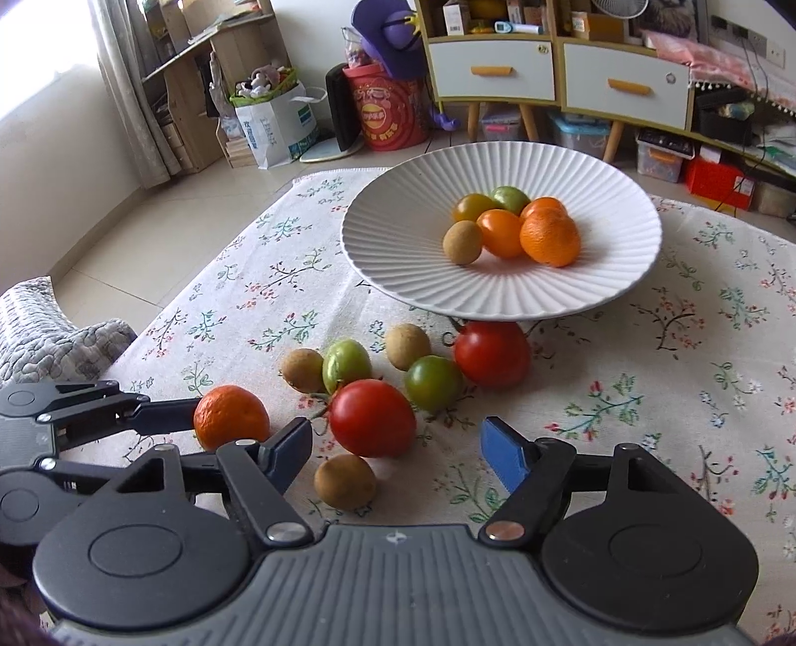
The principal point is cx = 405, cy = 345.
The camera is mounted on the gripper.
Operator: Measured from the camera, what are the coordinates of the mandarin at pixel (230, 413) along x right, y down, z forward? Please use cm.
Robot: (-7.7, 3.6, 16.0)
